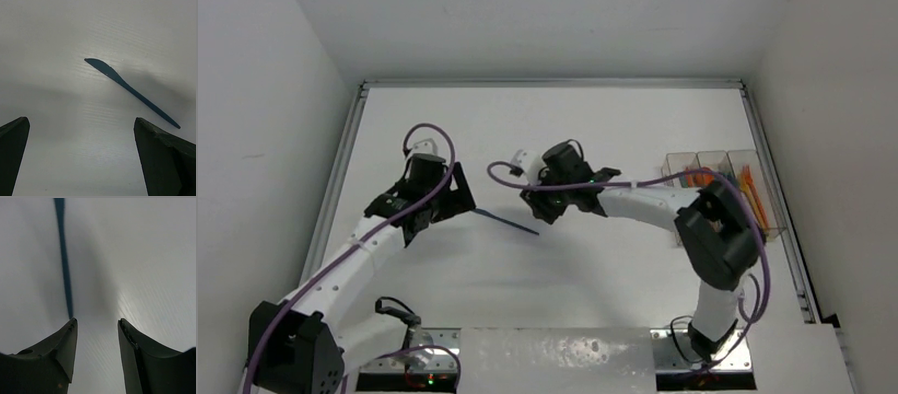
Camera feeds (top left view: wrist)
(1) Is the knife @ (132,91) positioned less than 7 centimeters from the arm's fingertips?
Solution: no
